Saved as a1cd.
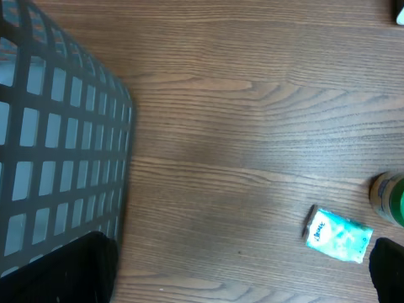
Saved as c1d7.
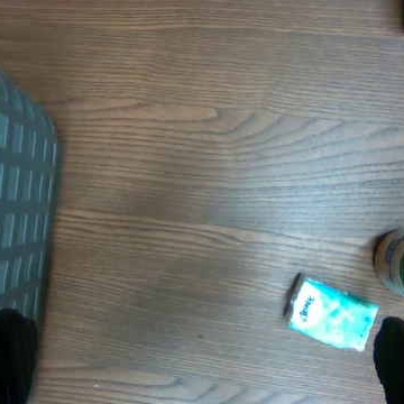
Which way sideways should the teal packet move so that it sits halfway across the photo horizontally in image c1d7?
left
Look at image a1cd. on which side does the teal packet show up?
right
